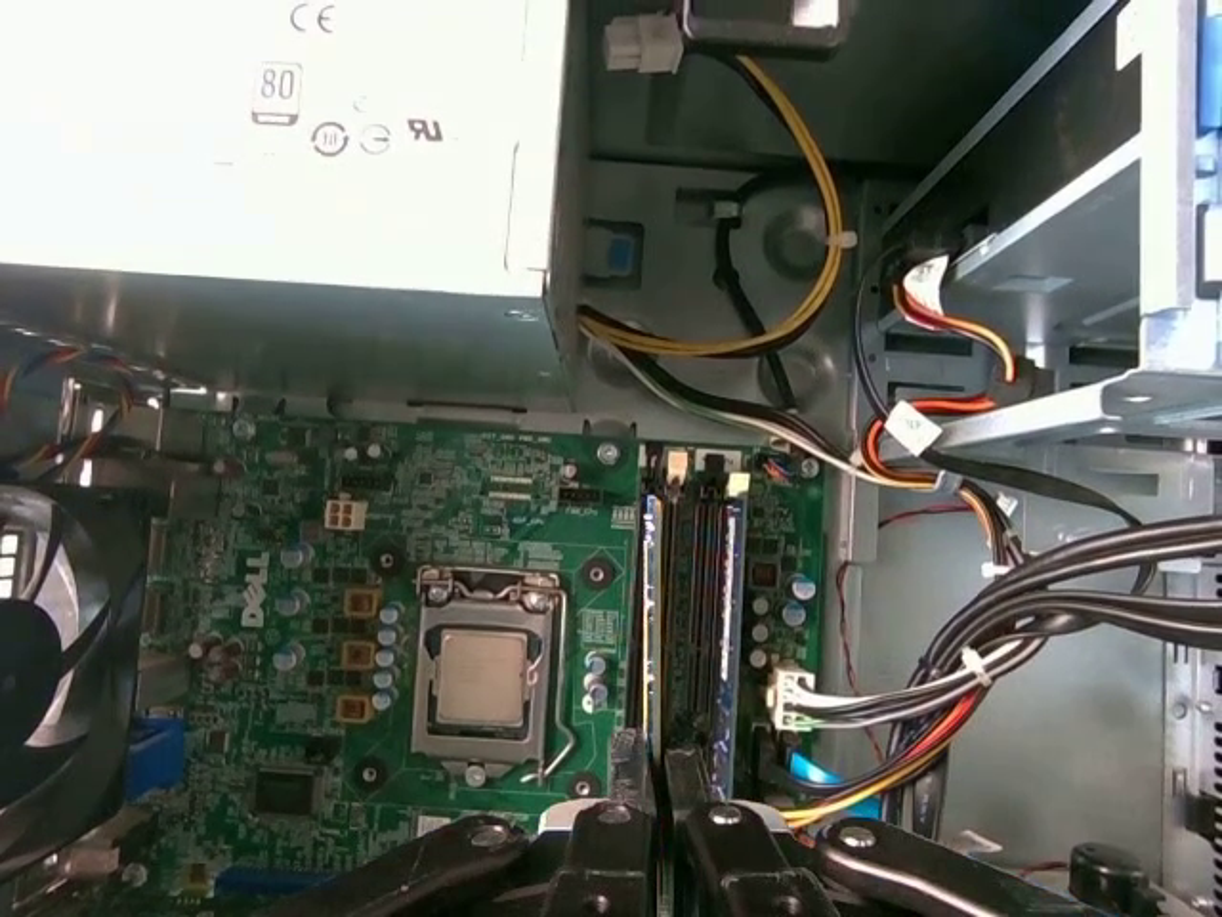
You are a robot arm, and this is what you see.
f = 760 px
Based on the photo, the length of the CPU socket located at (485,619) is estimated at 6.9 cm.
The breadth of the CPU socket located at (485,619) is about 4.6 cm.
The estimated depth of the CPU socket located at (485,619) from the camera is 26.4 cm.
